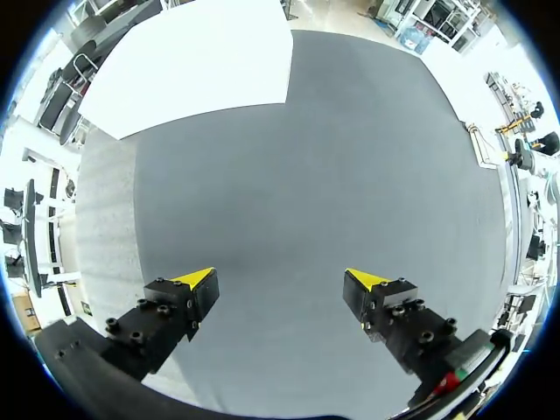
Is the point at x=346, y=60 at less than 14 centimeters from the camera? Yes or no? No.
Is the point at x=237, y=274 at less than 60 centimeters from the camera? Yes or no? Yes.
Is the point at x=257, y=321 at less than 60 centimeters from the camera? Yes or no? Yes.
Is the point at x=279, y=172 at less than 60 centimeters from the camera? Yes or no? Yes.
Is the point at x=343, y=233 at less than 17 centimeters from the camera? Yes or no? No.
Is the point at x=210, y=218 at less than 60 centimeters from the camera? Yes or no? Yes.
